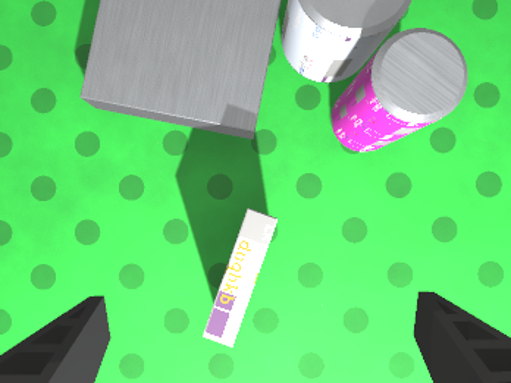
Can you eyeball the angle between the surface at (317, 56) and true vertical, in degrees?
0°
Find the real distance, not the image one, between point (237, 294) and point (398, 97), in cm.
14.5 centimetres
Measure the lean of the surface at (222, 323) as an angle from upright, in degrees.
90°
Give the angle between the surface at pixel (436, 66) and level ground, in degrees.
0°
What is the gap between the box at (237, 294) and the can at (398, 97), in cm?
8.4 centimetres
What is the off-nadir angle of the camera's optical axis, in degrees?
3°
